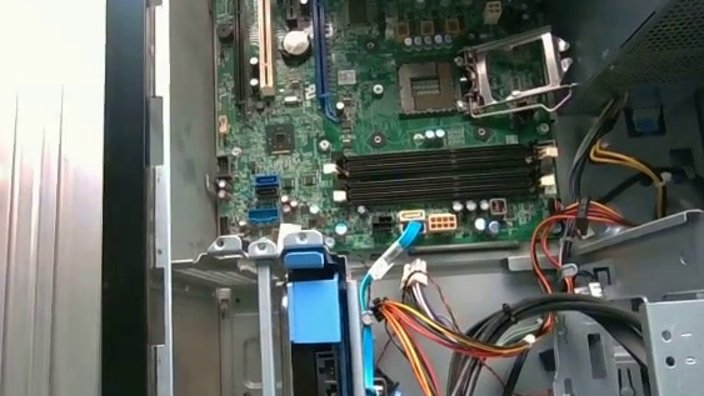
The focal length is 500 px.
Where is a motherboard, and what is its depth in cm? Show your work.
Location: (387, 84)
Edges: (216, 98), (552, 98)
Size in pixels = 552 - 216 = 336 px
Physical size ≈ 24.2 cm
Distance from the camera = focal length * physical size / size in pixels = 500 * 24.2 / 336 = 36.0 cm
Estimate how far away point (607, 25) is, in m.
0.286
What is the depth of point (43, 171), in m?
0.400
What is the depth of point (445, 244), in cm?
35.2
